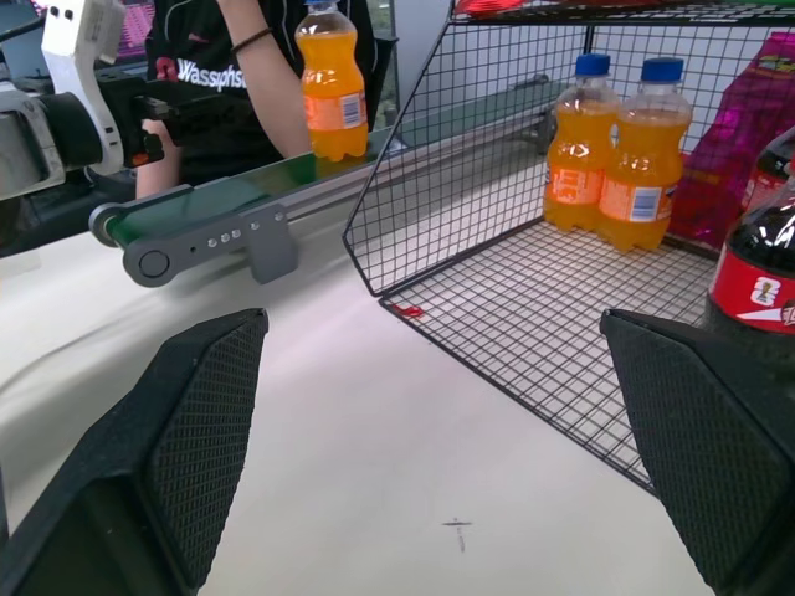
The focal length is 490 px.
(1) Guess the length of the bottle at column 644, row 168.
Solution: 15.8 cm
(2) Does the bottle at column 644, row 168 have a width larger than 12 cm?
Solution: No
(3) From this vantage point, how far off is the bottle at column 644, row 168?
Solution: 40.3 cm
